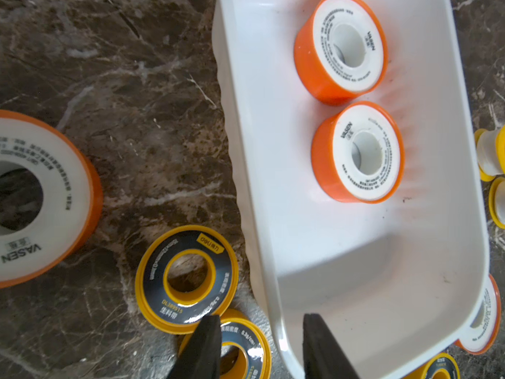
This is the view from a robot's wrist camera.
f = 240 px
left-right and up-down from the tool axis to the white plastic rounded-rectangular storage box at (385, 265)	Right 0.107 m; down 0.063 m
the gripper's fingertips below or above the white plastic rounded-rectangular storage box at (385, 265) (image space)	Below
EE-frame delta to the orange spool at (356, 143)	Right 0.073 m; up 0.032 m; forward 0.119 m
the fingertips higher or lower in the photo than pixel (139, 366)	Higher
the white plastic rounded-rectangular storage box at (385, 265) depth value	0.210 m
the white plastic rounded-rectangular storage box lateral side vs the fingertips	Right
